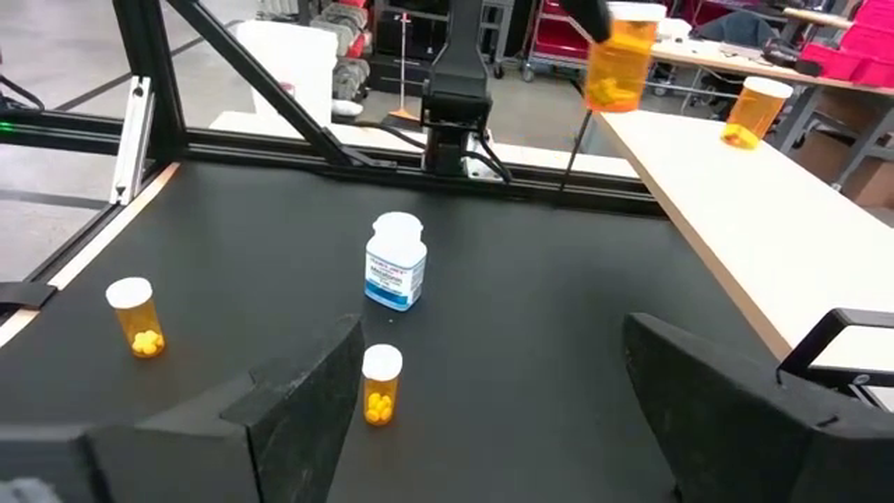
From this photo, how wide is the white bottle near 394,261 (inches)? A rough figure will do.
Approximately 2 inches
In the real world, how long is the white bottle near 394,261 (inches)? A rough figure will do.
Approximately 4 inches
